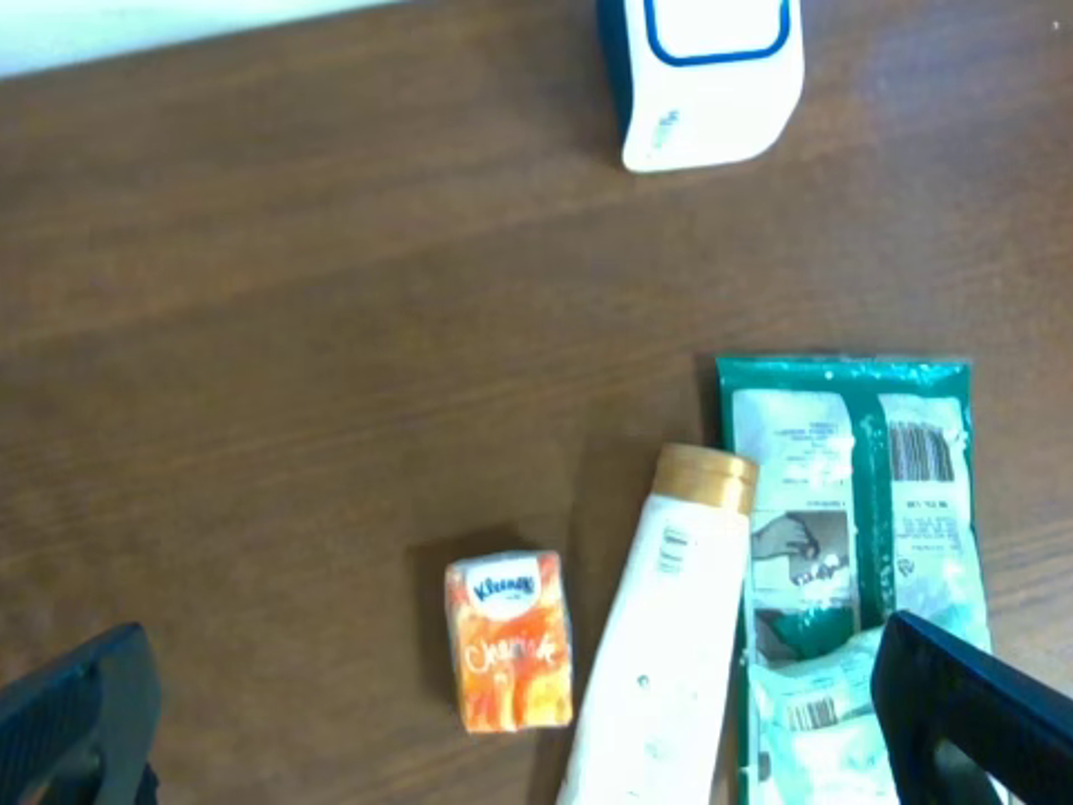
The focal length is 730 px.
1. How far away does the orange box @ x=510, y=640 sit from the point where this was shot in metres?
0.333
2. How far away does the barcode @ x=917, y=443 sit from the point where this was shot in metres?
0.377
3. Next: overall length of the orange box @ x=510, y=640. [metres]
0.077
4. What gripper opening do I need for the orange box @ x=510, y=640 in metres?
0.053
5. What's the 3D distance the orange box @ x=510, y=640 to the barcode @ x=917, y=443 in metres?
0.233
